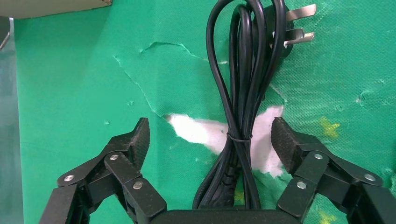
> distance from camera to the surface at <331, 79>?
153 mm
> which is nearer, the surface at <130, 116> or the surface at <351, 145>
the surface at <351, 145>
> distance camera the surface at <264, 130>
176 mm
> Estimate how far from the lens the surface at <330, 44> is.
151 mm
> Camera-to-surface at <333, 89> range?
153 mm
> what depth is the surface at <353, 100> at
149 mm
